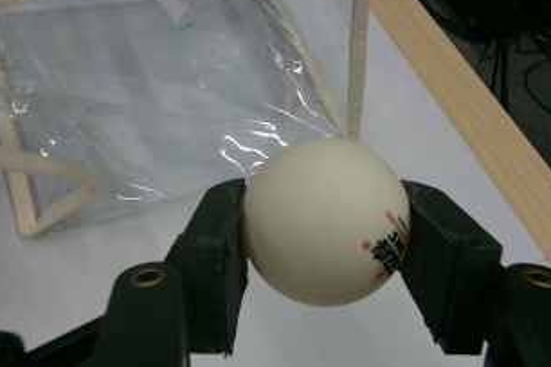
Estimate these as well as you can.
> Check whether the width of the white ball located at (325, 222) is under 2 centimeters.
no
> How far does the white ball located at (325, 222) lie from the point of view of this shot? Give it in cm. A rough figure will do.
8
